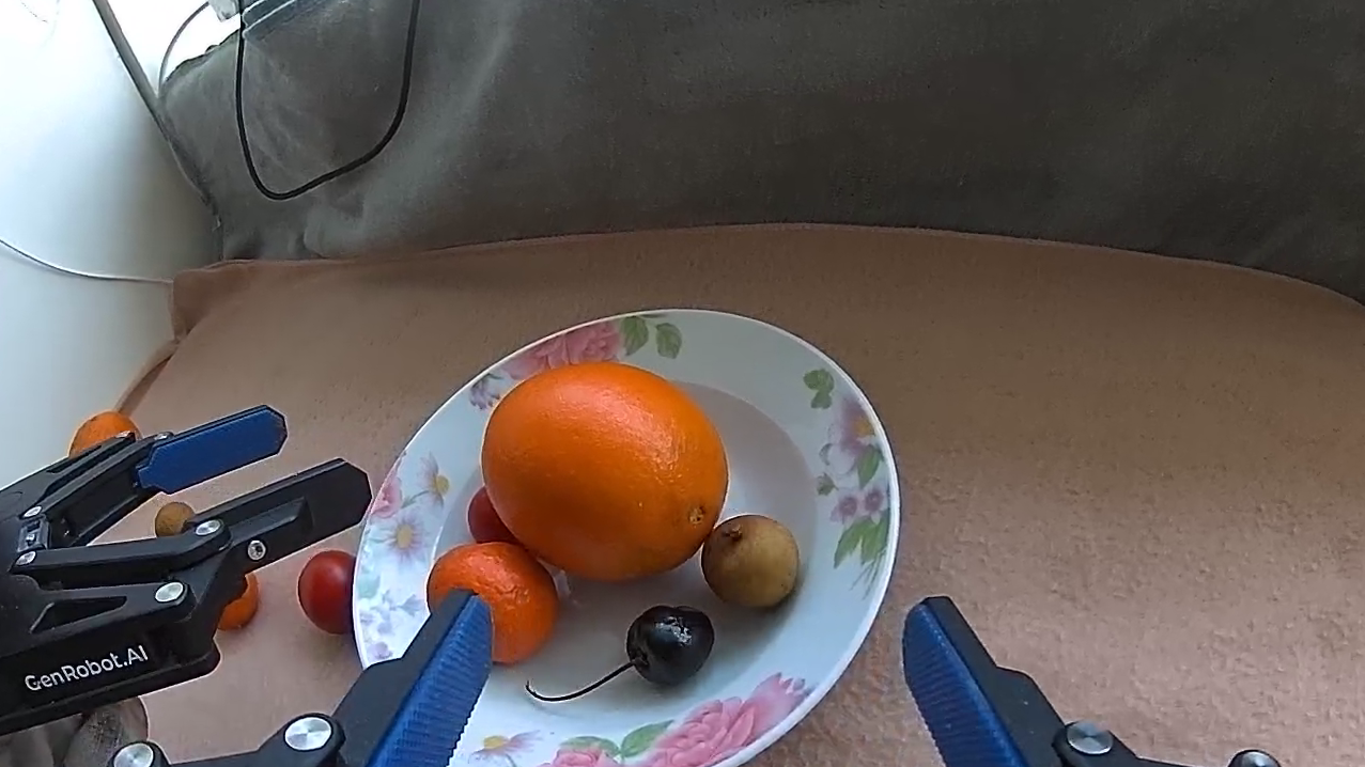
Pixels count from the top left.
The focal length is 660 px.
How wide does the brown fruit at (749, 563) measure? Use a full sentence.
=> To grasp the brown fruit at (749, 563), the gripper must open about 0.027 m.
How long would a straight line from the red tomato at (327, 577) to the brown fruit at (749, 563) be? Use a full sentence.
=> A string stretched from the red tomato at (327, 577) to the brown fruit at (749, 563) would measure 0.157 m.
